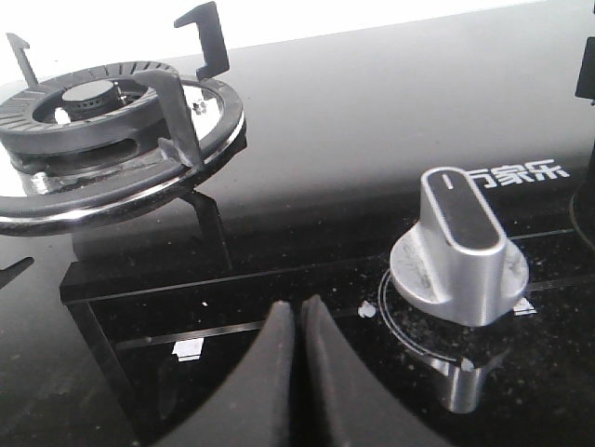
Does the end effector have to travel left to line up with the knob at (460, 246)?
No.
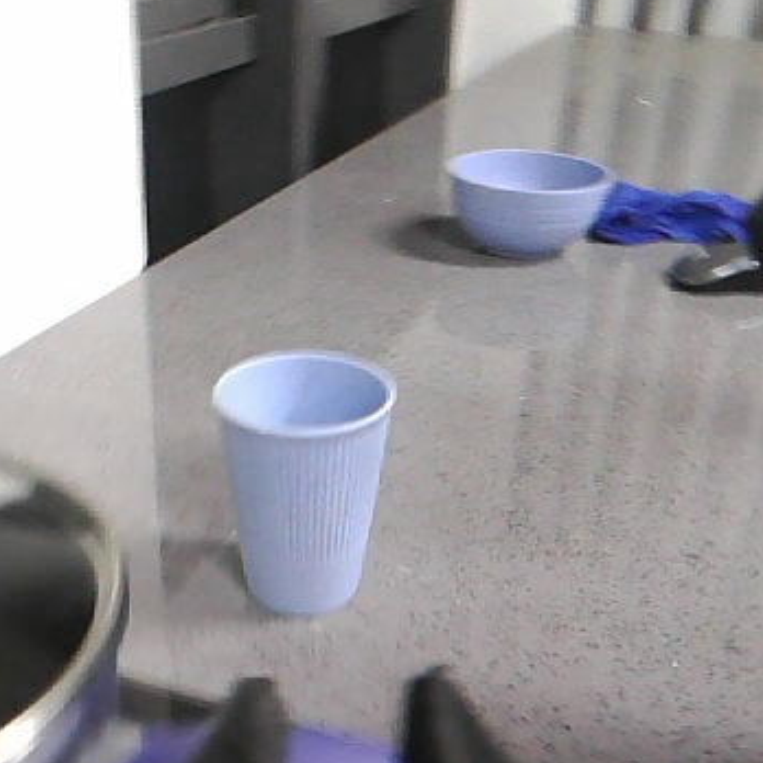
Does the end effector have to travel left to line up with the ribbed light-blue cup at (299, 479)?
Yes.
